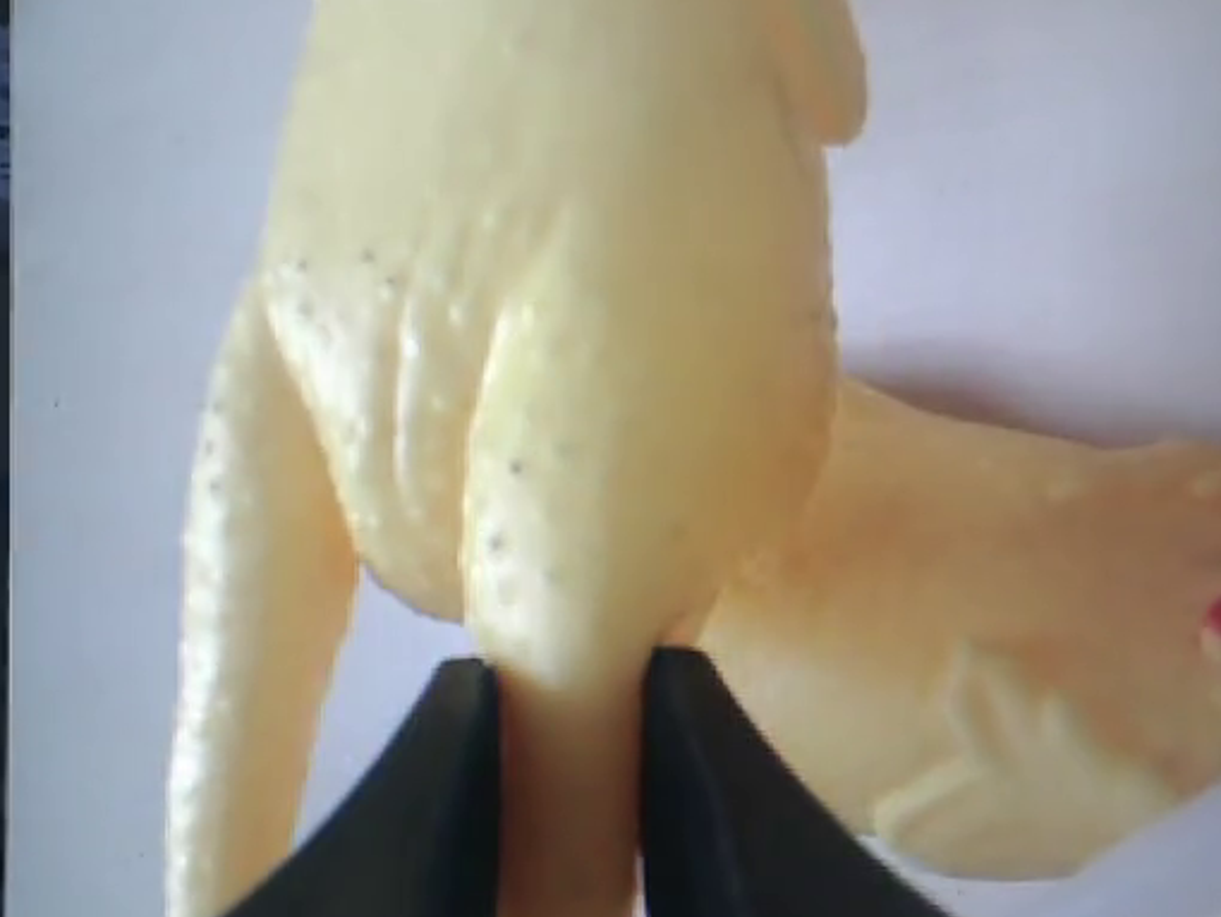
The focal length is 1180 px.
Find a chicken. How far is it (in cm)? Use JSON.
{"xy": [523, 384], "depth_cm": 12.1}
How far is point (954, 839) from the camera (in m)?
0.179
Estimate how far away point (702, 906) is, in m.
0.079
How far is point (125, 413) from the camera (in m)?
0.633
